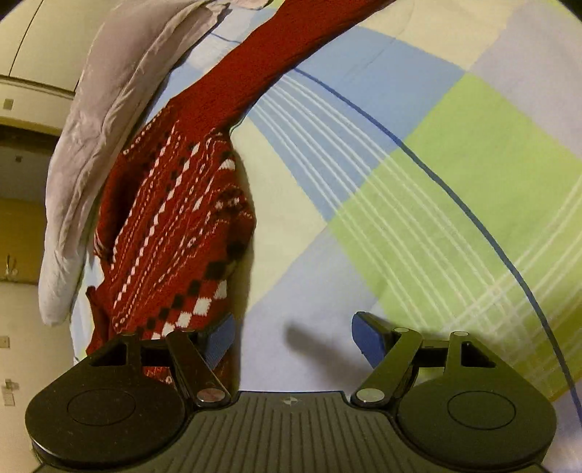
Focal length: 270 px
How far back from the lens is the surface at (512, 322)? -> 9.5 cm
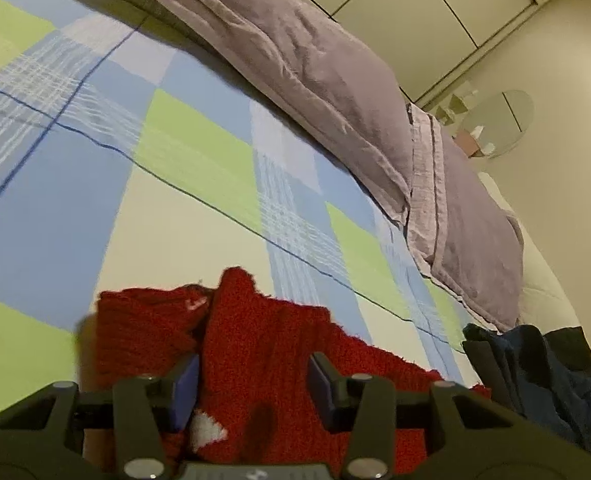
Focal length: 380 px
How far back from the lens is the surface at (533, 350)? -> 74.6 cm
